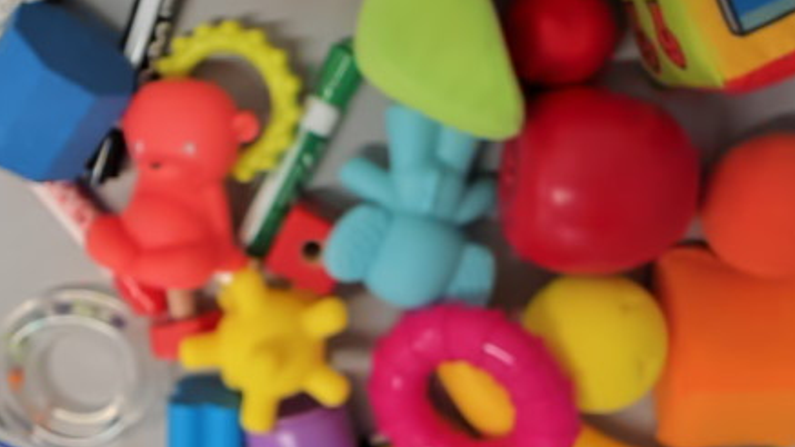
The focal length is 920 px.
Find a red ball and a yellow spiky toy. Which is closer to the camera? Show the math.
Red ball: at (601, 169), depth ~ 34.8 cm
Yellow spiky toy: at (266, 347), depth ~ 39.1 cm
Compare the depths: 34.8 < 39.1
Closer to the camera: red ball
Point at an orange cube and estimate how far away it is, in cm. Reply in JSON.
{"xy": [768, 357], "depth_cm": 39.8}
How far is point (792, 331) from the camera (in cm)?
40.0
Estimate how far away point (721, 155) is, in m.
0.407
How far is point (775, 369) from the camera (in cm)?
39.9
